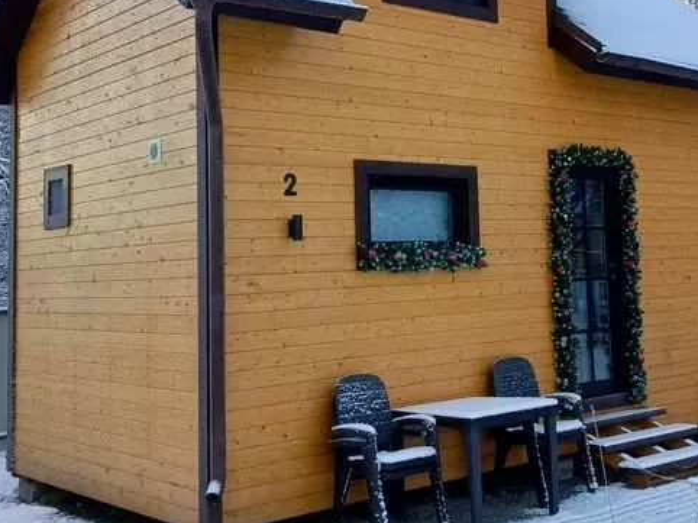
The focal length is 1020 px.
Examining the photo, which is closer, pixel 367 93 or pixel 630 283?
pixel 367 93

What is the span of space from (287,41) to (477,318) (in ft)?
7.65

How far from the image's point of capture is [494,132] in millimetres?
7272

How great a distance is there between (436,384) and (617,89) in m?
3.01

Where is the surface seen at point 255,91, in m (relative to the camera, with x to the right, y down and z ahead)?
(-0.55, -1.01, 6.09)

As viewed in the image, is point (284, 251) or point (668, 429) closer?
point (284, 251)

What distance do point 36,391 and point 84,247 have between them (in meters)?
1.35

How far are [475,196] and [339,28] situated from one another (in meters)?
1.62

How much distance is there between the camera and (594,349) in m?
8.19

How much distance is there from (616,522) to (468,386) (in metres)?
1.36

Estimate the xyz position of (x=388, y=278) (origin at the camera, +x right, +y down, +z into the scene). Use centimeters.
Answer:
(26, 11, 666)

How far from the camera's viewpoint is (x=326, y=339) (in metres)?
6.35

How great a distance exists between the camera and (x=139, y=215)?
670cm

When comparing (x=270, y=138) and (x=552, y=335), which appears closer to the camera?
(x=270, y=138)

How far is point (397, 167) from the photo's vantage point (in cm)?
671

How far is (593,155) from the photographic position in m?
7.83

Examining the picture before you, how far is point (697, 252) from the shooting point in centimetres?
877

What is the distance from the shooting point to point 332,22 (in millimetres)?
6086

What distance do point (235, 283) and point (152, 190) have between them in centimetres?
98

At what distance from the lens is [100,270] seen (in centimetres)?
720

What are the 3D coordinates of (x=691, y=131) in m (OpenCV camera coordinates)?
(3.04, -1.15, 8.79)
